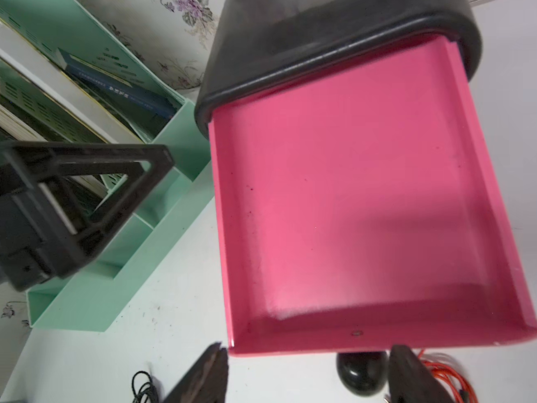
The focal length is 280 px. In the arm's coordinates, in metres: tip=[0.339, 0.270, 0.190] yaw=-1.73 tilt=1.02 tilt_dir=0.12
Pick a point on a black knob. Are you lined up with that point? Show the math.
Black knob: pixel (359, 377)
Where the gripper would land, going straight down: (355, 361)
Gap right in the picture ~ 0.000 m
Gap up in the picture ~ -0.008 m
Picture right, in the arm's axes = (cos(yaw), sin(yaw)) = (cos(-1.73), sin(-1.73)) = (-0.159, -0.987)
Picture up, in the arm's axes = (-sin(yaw), cos(yaw)) = (0.987, -0.159)
Move = gap right * picture right + gap up * picture up = 0.000 * (-0.159, -0.987) + (-0.008) * (0.987, -0.159) = (-0.008, 0.001) m
Goal = tip + move = (0.339, 0.270) + (-0.008, 0.001) = (0.331, 0.271) m
Length of the move = sqrt((-0.008)**2 + 0.001**2) = 0.008 m
Lined up (within 0.02 m)? 0.008 < 0.02, so yes
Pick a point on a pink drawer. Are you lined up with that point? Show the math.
Pink drawer: pixel (353, 196)
Where the gripper would land, going straight down: (355, 361)
Gap right in the picture ~ 0.007 m
Gap up in the picture ~ 0.094 m
Picture right, in the arm's axes = (cos(yaw), sin(yaw)) = (cos(-1.73), sin(-1.73)) = (-0.159, -0.987)
Picture up, in the arm's axes = (-sin(yaw), cos(yaw)) = (0.987, -0.159)
Move = gap right * picture right + gap up * picture up = 0.007 * (-0.159, -0.987) + 0.094 * (0.987, -0.159) = (0.092, -0.022) m
Goal = tip + move = (0.339, 0.270) + (0.092, -0.022) = (0.431, 0.248) m
Length of the move = sqrt(0.092**2 + (-0.022)**2) = 0.095 m
Lined up (within 0.02 m)? 0.095 >= 0.02, so no
